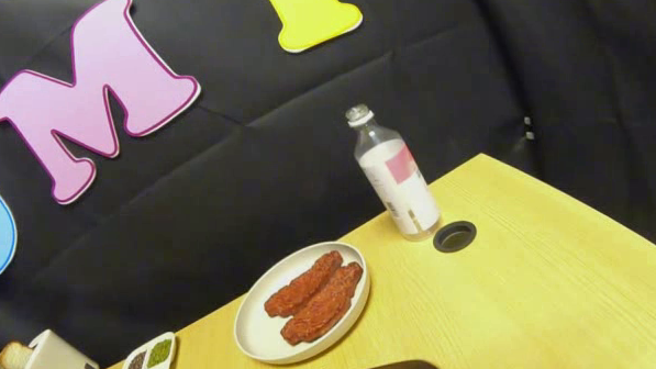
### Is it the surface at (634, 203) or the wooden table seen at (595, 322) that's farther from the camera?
surface at (634, 203)

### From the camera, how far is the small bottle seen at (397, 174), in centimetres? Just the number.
39.3

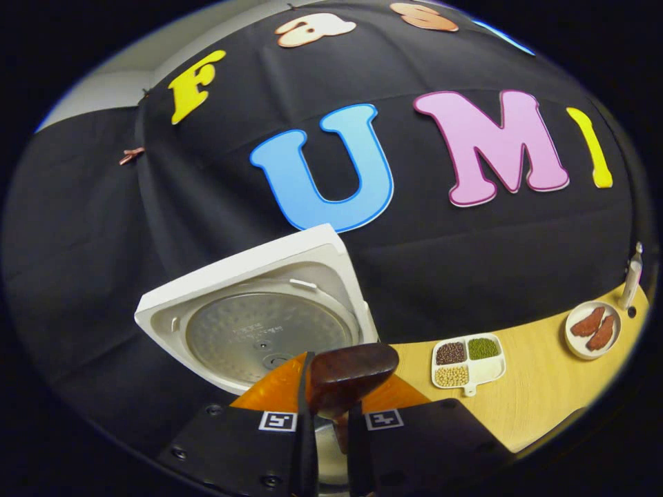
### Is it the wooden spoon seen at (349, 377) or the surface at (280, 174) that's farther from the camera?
surface at (280, 174)

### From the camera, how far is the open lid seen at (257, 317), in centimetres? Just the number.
18.6

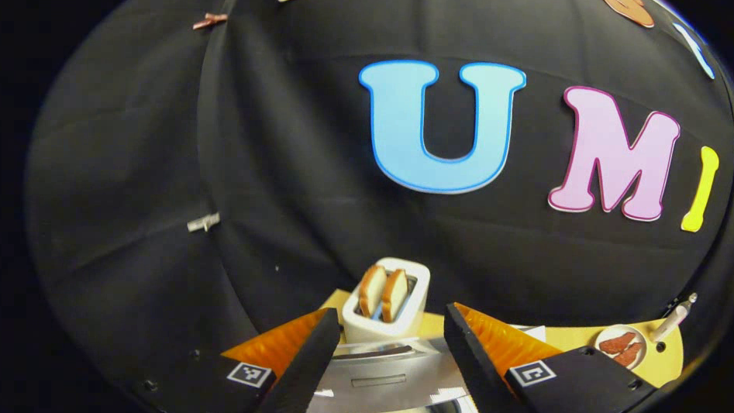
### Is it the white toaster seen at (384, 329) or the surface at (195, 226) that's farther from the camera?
surface at (195, 226)

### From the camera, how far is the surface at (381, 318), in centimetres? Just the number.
39.1

